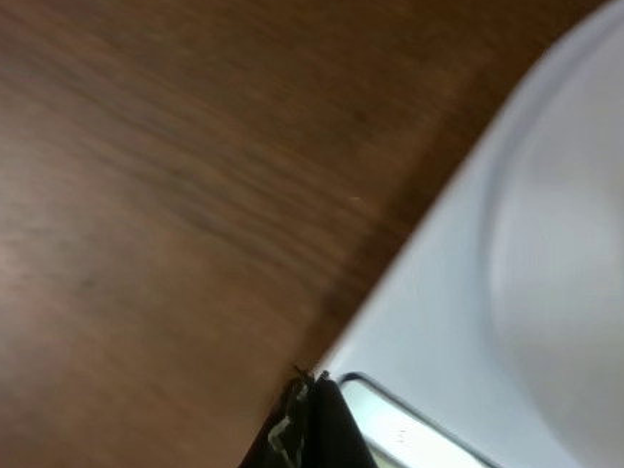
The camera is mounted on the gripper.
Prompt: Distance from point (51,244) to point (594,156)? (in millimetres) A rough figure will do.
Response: The vector from point (594,156) to point (51,244) has a length of 176 millimetres.

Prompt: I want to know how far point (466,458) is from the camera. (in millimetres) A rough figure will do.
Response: The distance between the lens and point (466,458) is 131 millimetres.

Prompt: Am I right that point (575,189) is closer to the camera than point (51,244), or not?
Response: Yes

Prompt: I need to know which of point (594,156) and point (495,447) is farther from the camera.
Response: In terms of distance to the camera, between point (594,156) and point (495,447) the larger belongs to point (495,447).

